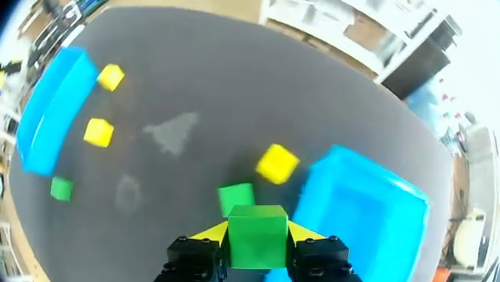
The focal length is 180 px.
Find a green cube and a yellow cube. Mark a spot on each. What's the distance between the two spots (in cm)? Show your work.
Green cube: at (257, 227), depth ≈ 9.3 cm
Yellow cube: at (279, 163), depth ≈ 18.5 cm
Gap in the image plane ≈ 3.7 cm
Depth gap = 18.5 - 9.3 = 9.2 cm
Distance = √(gap in the image plane² + depth gap²) = √(3.7² + 9.2²) = 9.9 cm
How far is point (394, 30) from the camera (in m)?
0.820
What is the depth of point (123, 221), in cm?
17.1
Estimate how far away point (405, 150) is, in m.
0.250
